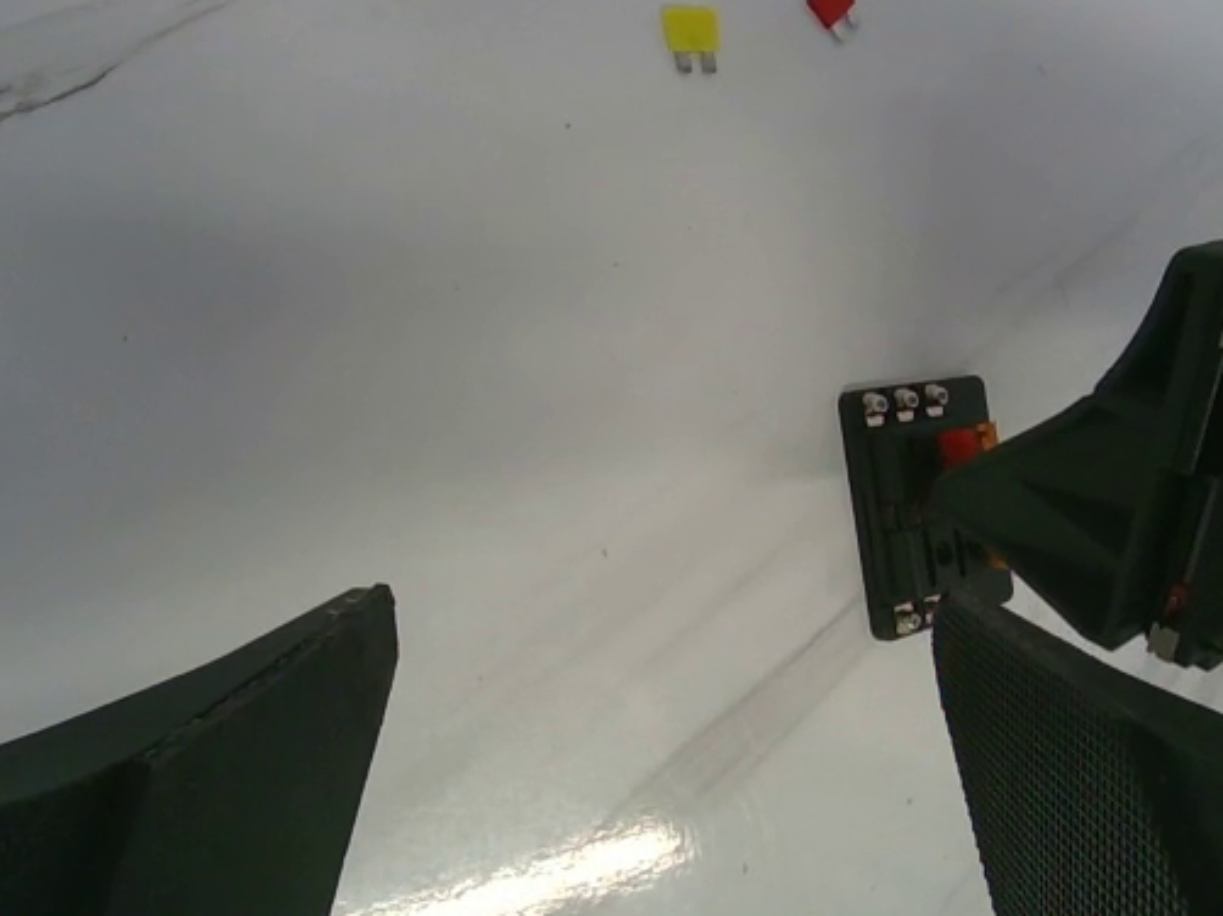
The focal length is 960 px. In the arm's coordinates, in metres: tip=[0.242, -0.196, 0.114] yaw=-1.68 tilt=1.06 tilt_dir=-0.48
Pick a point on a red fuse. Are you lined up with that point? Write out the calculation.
Red fuse: pixel (834, 3)
Spot straight below the gripper: (402, 581)
Offset right in the image ≈ 0.144 m
Offset up in the image ≈ 0.196 m
Image right, in the arm's axes = (cos(yaw), sin(yaw)) = (cos(-1.68), sin(-1.68)) = (-0.109, -0.994)
Image up, in the arm's axes = (-sin(yaw), cos(yaw)) = (0.994, -0.109)
Move = offset right * image right + offset up * image up = 0.144 * (-0.109, -0.994) + 0.196 * (0.994, -0.109) = (0.179, -0.164) m
Goal = tip + move = (0.242, -0.196) + (0.179, -0.164) = (0.421, -0.360) m
Length of the move = sqrt(0.179^2 + (-0.164)^2) = 0.243 m
Lined up (within 0.02 m)? 0.243 >= 0.02, so no
